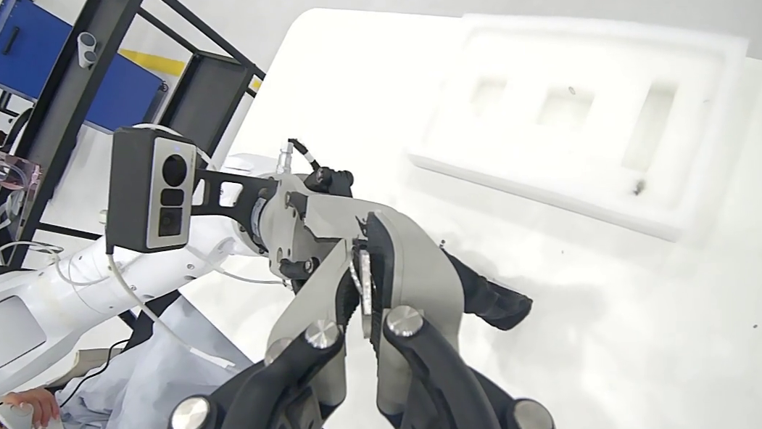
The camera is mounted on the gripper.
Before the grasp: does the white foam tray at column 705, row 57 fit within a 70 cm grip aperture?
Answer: yes
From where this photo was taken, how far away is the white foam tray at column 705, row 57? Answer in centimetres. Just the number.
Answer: 31.1
